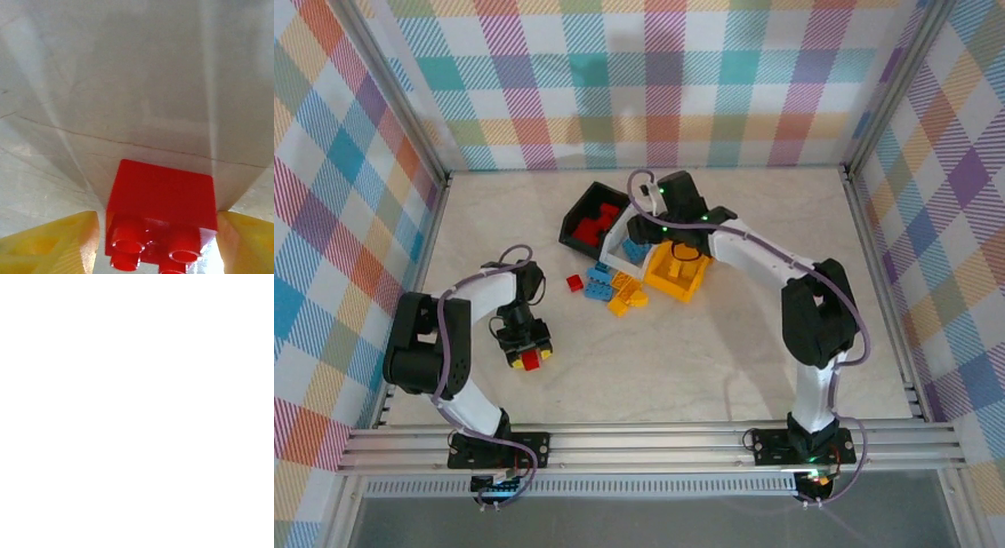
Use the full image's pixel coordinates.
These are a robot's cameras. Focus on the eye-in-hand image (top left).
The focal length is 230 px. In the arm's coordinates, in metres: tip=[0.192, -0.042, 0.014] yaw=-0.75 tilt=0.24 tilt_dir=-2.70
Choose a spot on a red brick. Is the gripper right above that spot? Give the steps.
Red brick: pixel (161, 208)
Spot straight below the gripper: (157, 222)
Gap right in the picture ≈ 0.003 m
Gap up in the picture ≈ 0.031 m
Picture right, in the arm's axes = (cos(yaw), sin(yaw)) = (cos(-0.75), sin(-0.75)) = (0.732, -0.682)
Picture up, in the arm's axes = (-sin(yaw), cos(yaw)) = (0.682, 0.732)
Move = gap right · picture right + gap up · picture up = 0.003 · (0.732, -0.682) + 0.031 · (0.682, 0.732) = (0.023, 0.021) m
Target = tip + move = (0.192, -0.042) + (0.023, 0.021) = (0.215, -0.021) m
Length of the move = √(0.023² + 0.021²) = 0.031 m
Lined up (within 0.02 m)? 0.031 ≥ 0.02, so no
